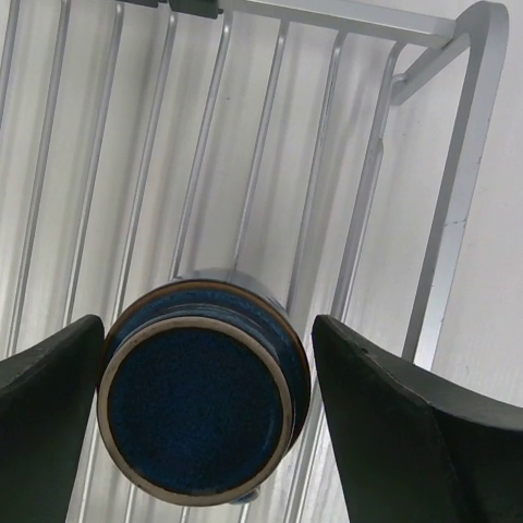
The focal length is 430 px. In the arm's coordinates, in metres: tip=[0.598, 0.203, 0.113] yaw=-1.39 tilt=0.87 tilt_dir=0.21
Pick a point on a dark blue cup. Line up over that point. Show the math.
Dark blue cup: pixel (204, 400)
Spot straight below the gripper: (207, 323)
Offset right in the picture: about 0.001 m
Offset up in the picture: about -0.015 m
Picture right, in the arm's axes = (cos(yaw), sin(yaw)) = (cos(-1.39), sin(-1.39)) = (0.180, -0.984)
Picture up, in the arm's axes = (-sin(yaw), cos(yaw)) = (0.984, 0.180)
Move = offset right * picture right + offset up * picture up = 0.001 * (0.180, -0.984) + (-0.015) * (0.984, 0.180) = (-0.015, -0.004) m
Goal = tip + move = (0.598, 0.203) + (-0.015, -0.004) = (0.583, 0.199) m
Length of the move = sqrt((-0.015)^2 + (-0.004)^2) = 0.016 m
Lined up already (within 0.02 m)? 0.016 < 0.02, so yes
